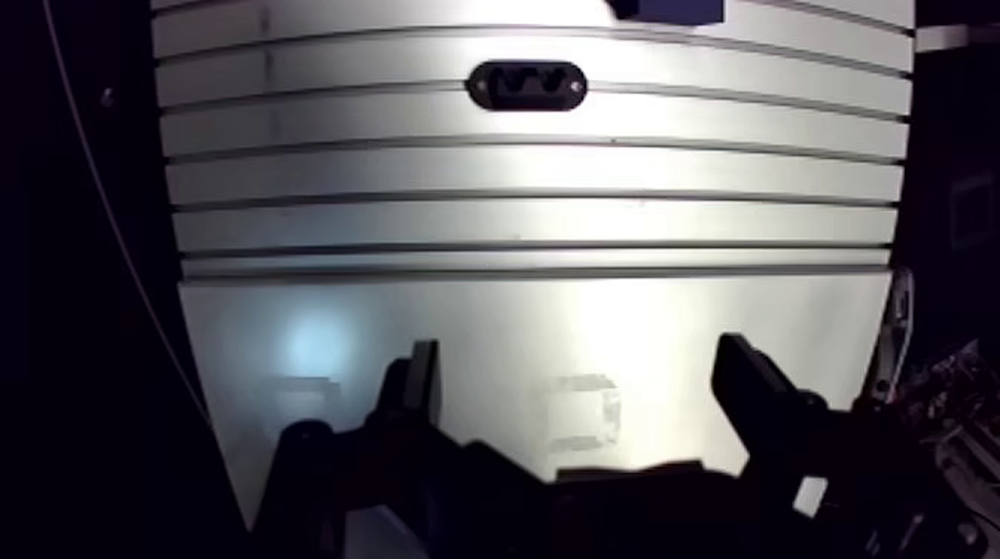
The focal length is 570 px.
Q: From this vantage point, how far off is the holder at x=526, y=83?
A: 18.2 in
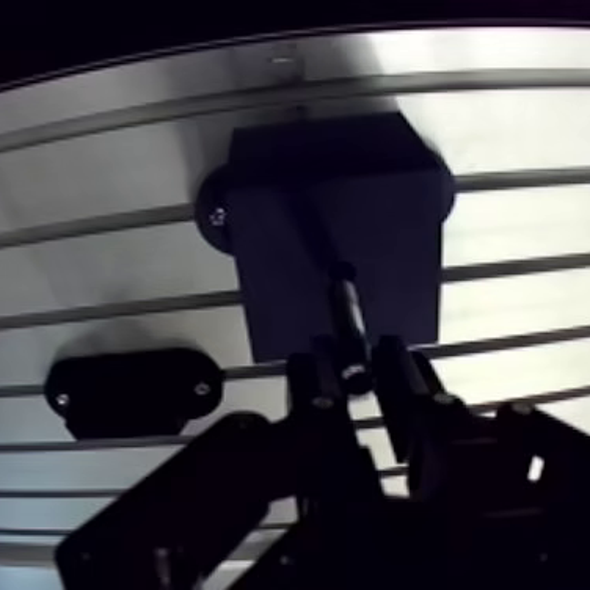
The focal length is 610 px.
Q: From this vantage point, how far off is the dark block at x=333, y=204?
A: 7.8 in
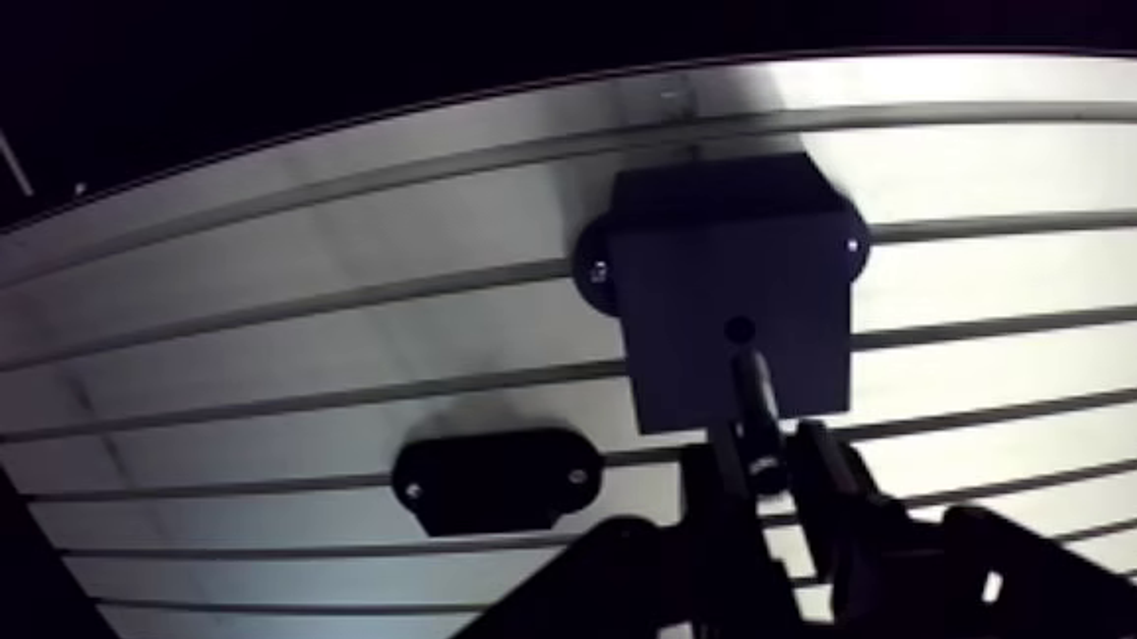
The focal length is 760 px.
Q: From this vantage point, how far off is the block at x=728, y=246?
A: 8.8 in
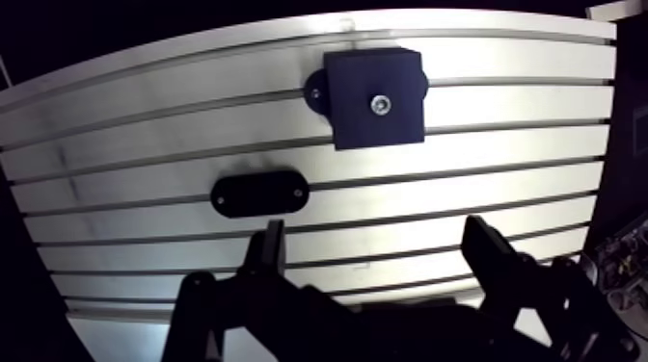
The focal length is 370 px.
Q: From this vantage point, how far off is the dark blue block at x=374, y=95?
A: 10.9 in
